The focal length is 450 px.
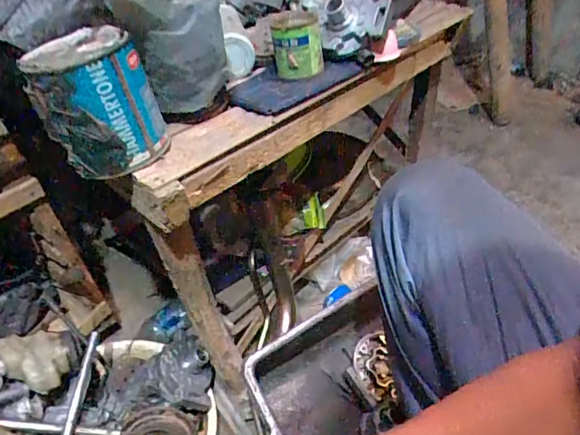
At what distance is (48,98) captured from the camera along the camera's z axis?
42.9 centimetres

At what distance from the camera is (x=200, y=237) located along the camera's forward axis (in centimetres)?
80.5

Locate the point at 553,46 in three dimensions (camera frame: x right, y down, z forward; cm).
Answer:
(83.3, -53.9, 141.3)

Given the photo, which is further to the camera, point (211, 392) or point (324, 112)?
point (211, 392)

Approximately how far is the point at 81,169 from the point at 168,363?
37.9 centimetres

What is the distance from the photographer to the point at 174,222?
49.7 centimetres

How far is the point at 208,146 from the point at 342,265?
0.534 meters

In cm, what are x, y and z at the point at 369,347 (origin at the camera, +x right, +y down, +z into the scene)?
(13.4, 21.9, 75.8)

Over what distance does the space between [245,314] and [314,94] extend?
422 mm

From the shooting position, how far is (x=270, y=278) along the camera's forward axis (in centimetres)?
83.3

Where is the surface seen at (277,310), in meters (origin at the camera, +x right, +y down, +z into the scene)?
(-0.023, 0.173, 0.840)

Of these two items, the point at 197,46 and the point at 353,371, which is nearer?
the point at 197,46

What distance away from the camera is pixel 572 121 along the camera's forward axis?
1298mm

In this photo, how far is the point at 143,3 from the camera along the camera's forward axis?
0.438 m

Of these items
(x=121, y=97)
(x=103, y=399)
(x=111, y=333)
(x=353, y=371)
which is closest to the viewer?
(x=121, y=97)

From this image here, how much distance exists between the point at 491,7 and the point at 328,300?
91.7 cm

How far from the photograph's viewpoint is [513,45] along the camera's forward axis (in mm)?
1387

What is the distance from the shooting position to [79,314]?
0.888 m

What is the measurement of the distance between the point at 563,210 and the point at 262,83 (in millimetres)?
845

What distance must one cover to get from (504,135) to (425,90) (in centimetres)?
54.2

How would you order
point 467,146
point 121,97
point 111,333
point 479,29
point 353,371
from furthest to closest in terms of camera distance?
point 479,29 → point 467,146 → point 111,333 → point 353,371 → point 121,97

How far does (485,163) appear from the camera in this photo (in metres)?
1.247

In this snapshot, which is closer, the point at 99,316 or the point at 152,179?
the point at 152,179
